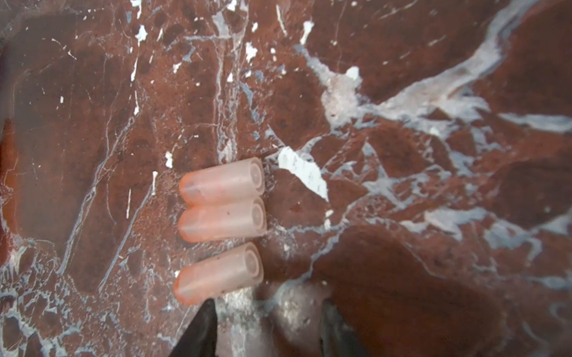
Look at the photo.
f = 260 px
Question: Depth-wise, the spot at pixel [153, 16] or the spot at pixel [511, 197]: which comes first?
1. the spot at pixel [153, 16]
2. the spot at pixel [511, 197]
Answer: 2. the spot at pixel [511, 197]

Question: Tell me how far into the scene the spot at pixel [486, 112] sits, measured from the camera.
1. 0.091 m
2. 0.157 m
3. 0.271 m
4. 0.052 m
Answer: 1. 0.091 m

Question: What's the length of the vector from the spot at pixel [511, 197] to the spot at pixel [415, 293]?
1. 0.009 m
2. 0.020 m
3. 0.041 m
Answer: 3. 0.041 m

